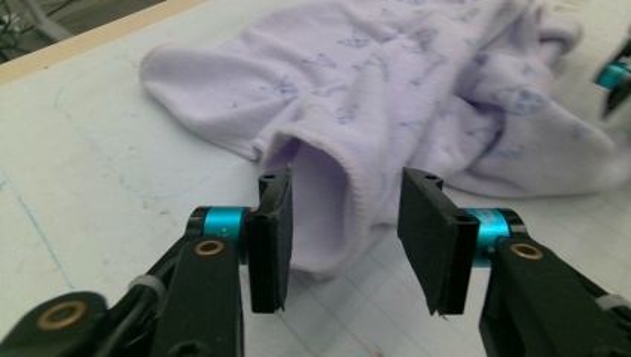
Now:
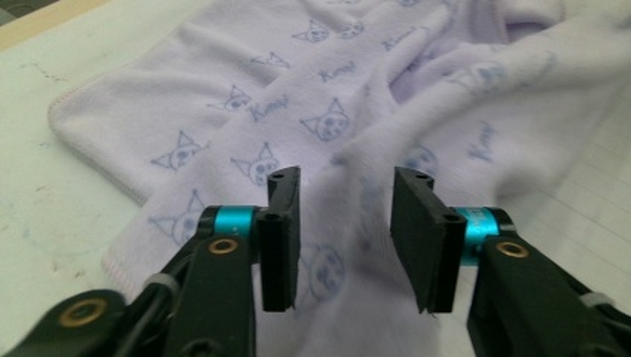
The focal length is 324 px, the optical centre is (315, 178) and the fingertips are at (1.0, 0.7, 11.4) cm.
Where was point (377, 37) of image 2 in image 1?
[413, 46]
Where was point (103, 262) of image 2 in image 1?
[184, 205]
